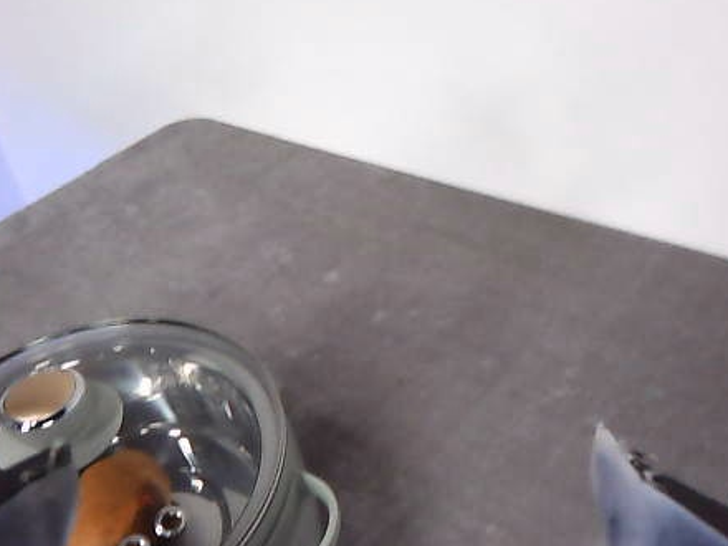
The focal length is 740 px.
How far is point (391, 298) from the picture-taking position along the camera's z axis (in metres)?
0.714

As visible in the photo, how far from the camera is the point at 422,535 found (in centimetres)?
51.1

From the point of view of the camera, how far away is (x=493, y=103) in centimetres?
77.0

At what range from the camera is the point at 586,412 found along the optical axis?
0.581m

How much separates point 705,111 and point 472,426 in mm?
332

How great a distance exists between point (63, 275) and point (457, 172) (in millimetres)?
447

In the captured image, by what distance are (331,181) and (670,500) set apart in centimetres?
80.5

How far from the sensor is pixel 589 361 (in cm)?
62.2

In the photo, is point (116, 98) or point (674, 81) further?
point (116, 98)

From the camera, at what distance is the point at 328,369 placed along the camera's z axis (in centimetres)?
64.7

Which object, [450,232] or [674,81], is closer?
[674,81]

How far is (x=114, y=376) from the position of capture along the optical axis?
0.502 meters

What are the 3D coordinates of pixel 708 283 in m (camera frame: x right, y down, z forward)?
(0.308, 0.010, 0.680)

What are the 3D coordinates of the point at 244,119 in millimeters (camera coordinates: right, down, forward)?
(-163, -208, 1024)

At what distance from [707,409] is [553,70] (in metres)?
0.334

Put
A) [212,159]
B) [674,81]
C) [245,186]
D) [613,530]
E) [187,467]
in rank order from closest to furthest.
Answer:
[613,530]
[187,467]
[674,81]
[245,186]
[212,159]

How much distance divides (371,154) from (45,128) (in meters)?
0.762

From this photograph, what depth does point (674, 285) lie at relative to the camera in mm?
684

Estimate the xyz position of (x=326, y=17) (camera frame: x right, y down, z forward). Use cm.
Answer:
(-4.1, -28.0, 83.9)

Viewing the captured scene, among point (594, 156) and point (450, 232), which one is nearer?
point (594, 156)

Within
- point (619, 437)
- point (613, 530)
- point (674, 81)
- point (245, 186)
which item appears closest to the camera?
point (613, 530)

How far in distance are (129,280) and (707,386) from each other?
0.554 meters

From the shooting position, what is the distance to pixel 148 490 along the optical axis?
45.0cm
